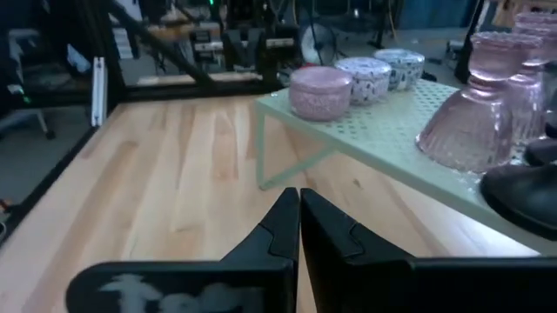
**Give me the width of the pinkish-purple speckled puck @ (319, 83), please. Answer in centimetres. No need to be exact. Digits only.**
6

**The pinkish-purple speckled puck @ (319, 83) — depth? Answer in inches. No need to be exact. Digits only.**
10

